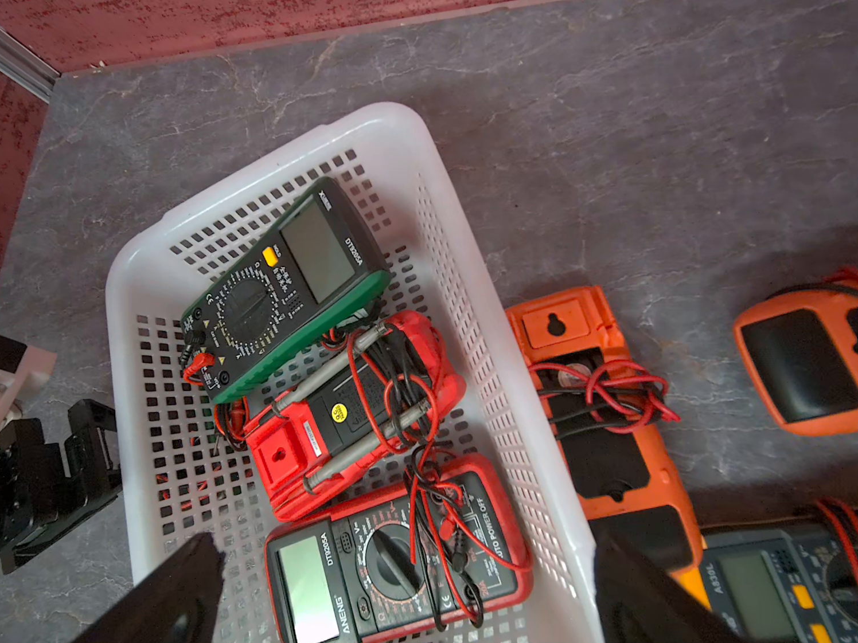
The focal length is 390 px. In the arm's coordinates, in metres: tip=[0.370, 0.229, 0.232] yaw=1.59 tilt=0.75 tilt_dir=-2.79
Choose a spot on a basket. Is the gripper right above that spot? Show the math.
Basket: pixel (121, 388)
Spot straight below the gripper: (476, 482)
Error right in the picture ~ -0.240 m
Error up in the picture ~ 0.055 m
Picture right, in the arm's axes = (cos(yaw), sin(yaw)) = (cos(1.59), sin(1.59)) = (-0.019, 1.000)
Picture up, in the arm's axes = (-sin(yaw), cos(yaw)) = (-1.000, -0.019)
Move = error right * picture right + error up * picture up = -0.240 * (-0.019, 1.000) + 0.055 * (-1.000, -0.019) = (-0.050, -0.241) m
Target = tip + move = (0.370, 0.229) + (-0.050, -0.241) = (0.320, -0.012) m
Distance to move = sqrt((-0.050)**2 + (-0.241)**2) = 0.246 m
Lined up (within 0.02 m)? 0.246 >= 0.02, so no
